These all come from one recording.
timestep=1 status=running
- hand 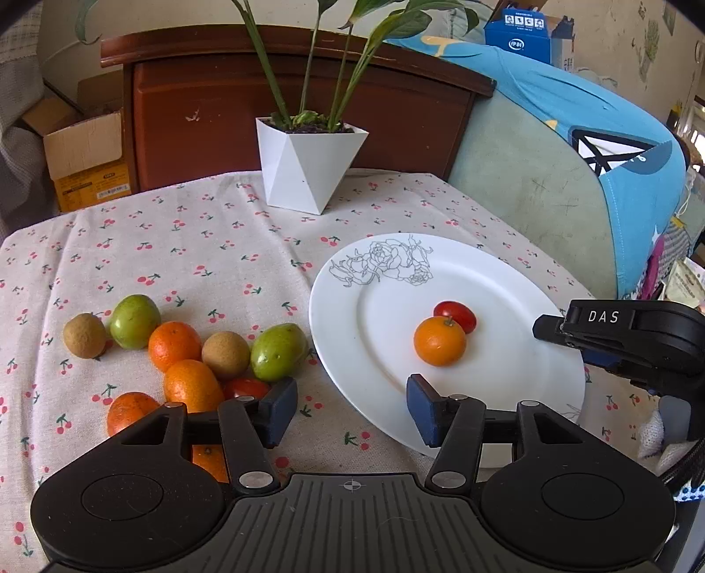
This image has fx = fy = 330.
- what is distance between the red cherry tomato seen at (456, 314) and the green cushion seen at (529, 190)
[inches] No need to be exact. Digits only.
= 12
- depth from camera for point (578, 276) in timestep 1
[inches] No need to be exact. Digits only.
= 14
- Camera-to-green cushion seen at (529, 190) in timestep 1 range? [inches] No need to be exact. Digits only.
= 15
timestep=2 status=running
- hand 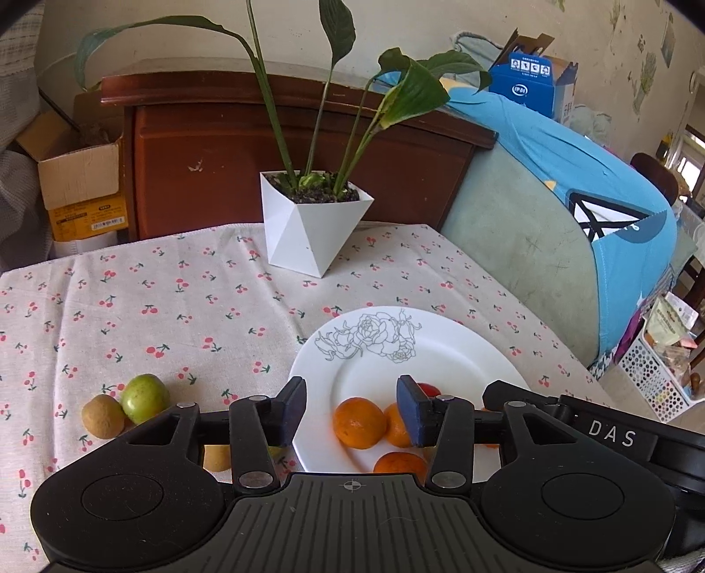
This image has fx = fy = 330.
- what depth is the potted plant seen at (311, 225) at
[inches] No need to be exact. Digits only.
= 11
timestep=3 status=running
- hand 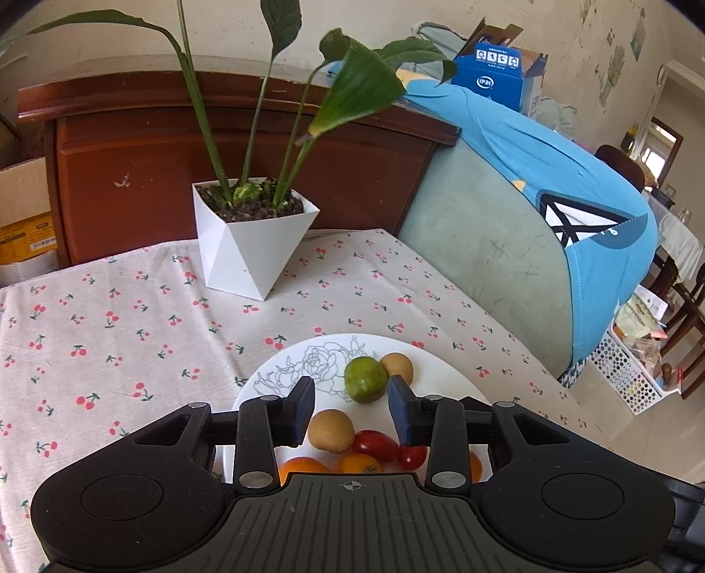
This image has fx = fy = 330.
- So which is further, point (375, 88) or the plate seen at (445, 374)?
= plate seen at (445, 374)
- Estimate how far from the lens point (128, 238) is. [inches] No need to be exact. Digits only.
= 10
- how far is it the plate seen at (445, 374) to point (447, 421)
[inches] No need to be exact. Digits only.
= 7
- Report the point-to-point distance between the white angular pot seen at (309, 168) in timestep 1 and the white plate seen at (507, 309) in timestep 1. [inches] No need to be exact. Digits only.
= 8
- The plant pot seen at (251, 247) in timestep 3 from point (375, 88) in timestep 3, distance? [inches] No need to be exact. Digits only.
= 7
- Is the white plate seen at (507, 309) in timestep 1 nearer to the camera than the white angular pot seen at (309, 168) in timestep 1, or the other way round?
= white plate
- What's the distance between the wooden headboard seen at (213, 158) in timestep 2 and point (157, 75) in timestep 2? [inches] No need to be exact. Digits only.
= 4
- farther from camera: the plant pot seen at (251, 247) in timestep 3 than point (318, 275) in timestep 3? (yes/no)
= No.
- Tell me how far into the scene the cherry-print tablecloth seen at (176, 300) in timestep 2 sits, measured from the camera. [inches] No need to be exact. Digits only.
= 10
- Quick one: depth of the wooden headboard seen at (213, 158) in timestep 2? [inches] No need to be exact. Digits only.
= 11
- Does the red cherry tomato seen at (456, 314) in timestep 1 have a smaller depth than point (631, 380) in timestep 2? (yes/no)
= Yes.
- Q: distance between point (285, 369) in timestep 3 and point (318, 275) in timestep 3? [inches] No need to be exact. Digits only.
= 5
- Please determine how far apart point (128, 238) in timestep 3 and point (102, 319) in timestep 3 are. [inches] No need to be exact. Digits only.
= 4
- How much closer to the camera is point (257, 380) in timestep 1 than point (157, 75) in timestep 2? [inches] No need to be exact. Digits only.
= 1
